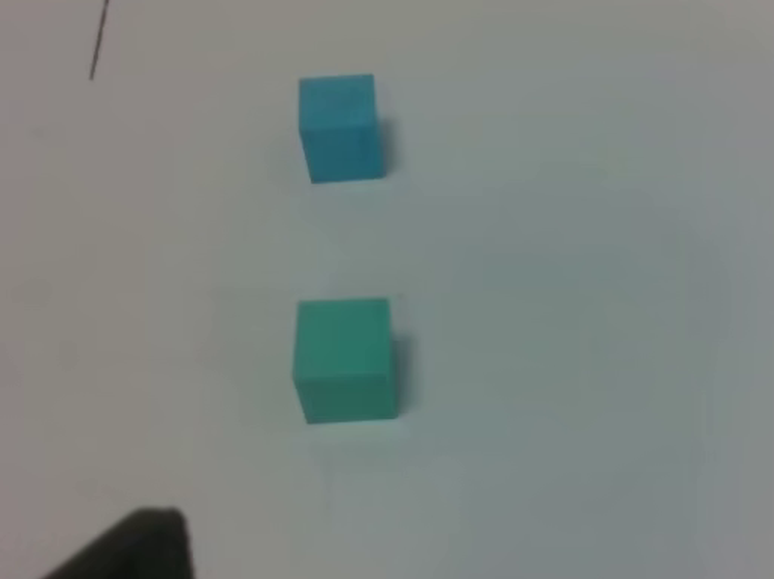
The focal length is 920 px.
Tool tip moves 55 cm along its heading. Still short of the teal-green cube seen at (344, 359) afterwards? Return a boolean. false
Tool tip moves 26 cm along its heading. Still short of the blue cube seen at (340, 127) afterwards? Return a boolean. true
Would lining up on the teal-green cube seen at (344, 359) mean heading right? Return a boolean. false
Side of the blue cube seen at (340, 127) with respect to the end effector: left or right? left
